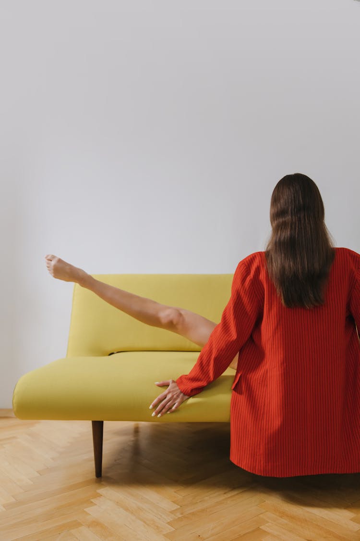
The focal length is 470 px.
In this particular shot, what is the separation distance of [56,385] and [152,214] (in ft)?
4.88

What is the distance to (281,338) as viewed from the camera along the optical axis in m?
1.51

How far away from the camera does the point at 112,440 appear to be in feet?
7.24

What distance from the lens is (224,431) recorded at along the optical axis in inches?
94.7

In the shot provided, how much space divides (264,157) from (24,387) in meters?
2.00

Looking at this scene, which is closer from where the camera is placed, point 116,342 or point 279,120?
point 116,342

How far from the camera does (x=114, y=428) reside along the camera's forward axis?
95.4 inches

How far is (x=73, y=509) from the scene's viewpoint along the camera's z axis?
1.49 meters

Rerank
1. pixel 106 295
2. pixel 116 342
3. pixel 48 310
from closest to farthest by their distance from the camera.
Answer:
pixel 106 295 → pixel 116 342 → pixel 48 310

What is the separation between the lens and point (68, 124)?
289cm

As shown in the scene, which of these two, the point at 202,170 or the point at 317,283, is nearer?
the point at 317,283

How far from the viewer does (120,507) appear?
59.1 inches

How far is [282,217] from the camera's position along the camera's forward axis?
1.58 metres

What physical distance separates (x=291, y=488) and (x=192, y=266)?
1462 millimetres

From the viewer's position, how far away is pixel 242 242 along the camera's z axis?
112 inches

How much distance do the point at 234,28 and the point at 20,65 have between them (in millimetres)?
1338

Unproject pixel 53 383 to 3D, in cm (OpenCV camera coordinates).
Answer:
(-43, 38, 159)

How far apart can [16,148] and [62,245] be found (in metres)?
0.65

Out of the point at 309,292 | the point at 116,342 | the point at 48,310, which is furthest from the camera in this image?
the point at 48,310

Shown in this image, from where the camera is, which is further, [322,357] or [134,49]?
[134,49]

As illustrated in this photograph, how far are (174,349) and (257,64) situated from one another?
6.15ft

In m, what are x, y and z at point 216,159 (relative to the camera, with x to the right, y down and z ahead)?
(0.22, -0.68, 2.88)

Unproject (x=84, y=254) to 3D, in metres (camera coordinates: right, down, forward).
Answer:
(-0.58, -0.10, 2.86)
